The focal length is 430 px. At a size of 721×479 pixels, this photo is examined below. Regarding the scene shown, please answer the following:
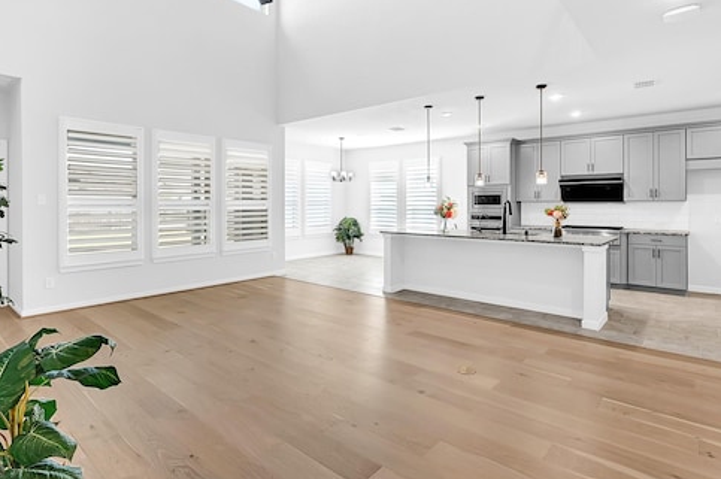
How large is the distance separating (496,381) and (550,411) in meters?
0.49

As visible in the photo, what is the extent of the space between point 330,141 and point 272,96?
8.02 ft

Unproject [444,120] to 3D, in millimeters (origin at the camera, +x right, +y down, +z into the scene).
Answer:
(1433, -2069, 7232)

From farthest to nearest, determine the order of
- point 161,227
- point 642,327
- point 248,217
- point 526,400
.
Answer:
point 248,217, point 161,227, point 642,327, point 526,400

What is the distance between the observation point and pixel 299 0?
700 cm

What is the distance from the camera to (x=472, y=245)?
18.8 feet

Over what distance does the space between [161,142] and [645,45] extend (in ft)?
19.5

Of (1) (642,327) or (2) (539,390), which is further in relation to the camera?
(1) (642,327)

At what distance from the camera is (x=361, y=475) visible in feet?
7.05

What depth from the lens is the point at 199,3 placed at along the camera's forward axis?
6.32 meters

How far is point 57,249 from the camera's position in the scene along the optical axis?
5191mm

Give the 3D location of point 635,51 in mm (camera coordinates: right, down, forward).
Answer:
(2667, -1836, 4065)

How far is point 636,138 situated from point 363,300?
5.06 metres

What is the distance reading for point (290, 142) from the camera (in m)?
9.88

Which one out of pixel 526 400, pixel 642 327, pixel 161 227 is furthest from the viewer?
pixel 161 227

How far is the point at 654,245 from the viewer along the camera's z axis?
6501mm

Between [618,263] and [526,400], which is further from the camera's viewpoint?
[618,263]

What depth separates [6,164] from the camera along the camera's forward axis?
533cm

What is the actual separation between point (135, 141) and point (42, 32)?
61.6 inches

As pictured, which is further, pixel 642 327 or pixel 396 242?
pixel 396 242

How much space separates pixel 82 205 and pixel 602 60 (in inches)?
245

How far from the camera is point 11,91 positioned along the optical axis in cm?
521

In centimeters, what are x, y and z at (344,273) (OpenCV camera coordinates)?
(-31, 62, 801)
